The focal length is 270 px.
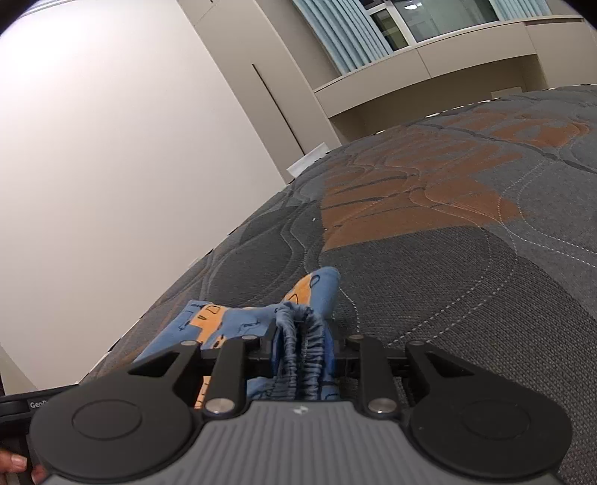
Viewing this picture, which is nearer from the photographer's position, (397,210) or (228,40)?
(397,210)

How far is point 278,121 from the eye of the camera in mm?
1696

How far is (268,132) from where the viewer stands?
5.828 feet

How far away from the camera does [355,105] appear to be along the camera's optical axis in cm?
145.0

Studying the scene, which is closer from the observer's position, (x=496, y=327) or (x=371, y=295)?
(x=496, y=327)

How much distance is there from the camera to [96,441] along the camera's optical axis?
36 millimetres

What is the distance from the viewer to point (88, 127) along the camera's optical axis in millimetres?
1112

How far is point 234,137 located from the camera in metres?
1.788

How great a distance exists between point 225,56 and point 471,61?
5.214 ft

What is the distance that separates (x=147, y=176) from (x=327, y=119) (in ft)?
3.782

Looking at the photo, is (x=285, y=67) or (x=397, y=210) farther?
(x=285, y=67)

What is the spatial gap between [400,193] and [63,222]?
1520 mm

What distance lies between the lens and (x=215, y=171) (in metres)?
1.729

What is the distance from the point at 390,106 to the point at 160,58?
1.642 metres

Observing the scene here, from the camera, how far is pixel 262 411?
56 millimetres

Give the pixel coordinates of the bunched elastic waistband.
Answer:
(304,336)

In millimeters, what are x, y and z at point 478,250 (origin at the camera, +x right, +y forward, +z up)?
(154, 205, 9)

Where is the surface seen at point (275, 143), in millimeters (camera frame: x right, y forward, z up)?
(-180, 1813, 812)
